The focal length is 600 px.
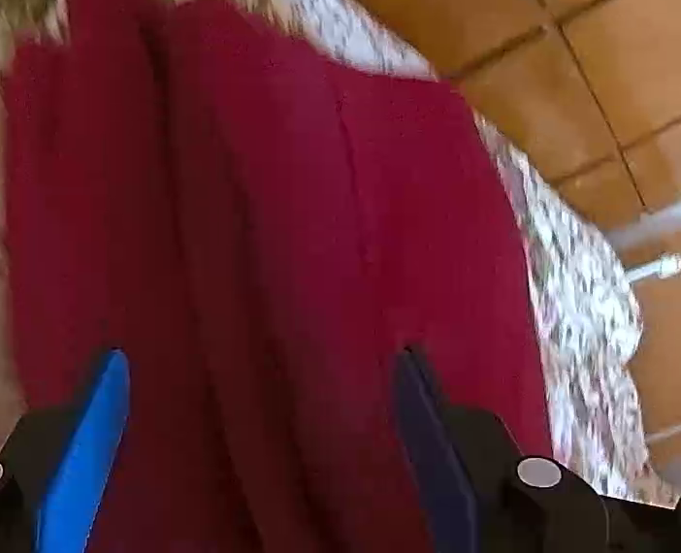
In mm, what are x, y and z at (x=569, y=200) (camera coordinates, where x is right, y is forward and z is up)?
(448, 1098, 137)

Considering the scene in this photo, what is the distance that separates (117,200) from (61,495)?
0.100 meters

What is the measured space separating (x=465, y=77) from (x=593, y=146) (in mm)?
339

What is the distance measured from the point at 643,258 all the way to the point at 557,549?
1.349 meters

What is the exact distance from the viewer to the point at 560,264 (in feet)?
2.582

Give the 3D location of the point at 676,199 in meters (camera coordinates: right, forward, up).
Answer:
(0.760, 1.188, 0.149)

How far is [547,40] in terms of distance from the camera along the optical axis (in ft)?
2.195

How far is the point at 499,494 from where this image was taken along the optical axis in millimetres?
83

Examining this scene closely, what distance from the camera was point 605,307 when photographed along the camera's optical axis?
103.9 centimetres

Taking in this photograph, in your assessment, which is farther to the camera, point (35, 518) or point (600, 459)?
point (600, 459)

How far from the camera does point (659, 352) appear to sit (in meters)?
1.145

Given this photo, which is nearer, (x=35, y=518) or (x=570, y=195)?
(x=35, y=518)

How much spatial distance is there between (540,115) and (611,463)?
49.6cm

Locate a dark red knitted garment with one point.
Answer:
(265, 262)

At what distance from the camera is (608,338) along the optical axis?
1.021m

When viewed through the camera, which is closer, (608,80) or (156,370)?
(156,370)

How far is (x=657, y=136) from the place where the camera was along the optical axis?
3.031 feet

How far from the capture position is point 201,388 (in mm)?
156
